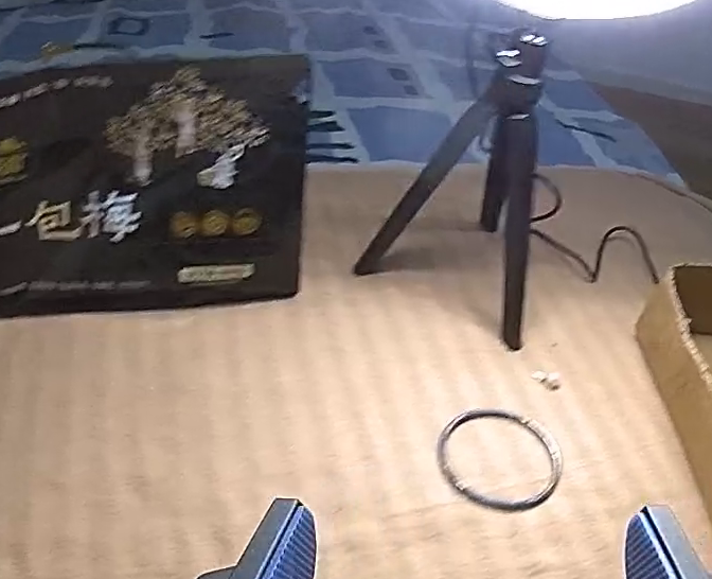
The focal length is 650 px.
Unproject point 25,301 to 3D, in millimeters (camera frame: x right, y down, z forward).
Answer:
(-224, 4, 401)

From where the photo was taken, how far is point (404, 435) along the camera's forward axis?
0.367m

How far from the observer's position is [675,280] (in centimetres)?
42.8

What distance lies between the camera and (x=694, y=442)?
357 mm

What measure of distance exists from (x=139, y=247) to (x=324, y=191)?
0.187 metres

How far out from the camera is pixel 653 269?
0.517 meters

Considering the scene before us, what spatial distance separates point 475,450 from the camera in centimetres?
36.4

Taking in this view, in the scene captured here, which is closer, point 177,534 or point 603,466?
point 177,534

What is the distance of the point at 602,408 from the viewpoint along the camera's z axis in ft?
1.313

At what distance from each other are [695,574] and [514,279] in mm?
356

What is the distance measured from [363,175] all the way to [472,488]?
12.34 inches

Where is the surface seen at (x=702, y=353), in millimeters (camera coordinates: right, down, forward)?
(260, 45, 441)

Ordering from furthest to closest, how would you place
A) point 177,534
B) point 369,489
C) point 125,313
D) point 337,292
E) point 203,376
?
1. point 337,292
2. point 125,313
3. point 203,376
4. point 369,489
5. point 177,534

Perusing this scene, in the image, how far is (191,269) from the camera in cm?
41.5

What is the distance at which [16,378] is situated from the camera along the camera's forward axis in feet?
1.188

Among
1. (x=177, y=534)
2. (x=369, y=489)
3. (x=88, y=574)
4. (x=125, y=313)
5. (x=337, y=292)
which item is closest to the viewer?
(x=88, y=574)

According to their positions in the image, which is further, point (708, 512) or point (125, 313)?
point (125, 313)

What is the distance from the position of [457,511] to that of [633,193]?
1.442ft

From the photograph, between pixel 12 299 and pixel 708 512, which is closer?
pixel 708 512

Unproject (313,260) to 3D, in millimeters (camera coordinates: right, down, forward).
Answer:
(-32, -22, 479)

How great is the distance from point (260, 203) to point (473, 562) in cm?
24.7

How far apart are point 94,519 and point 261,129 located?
240mm

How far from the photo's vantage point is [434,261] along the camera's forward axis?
0.497 m
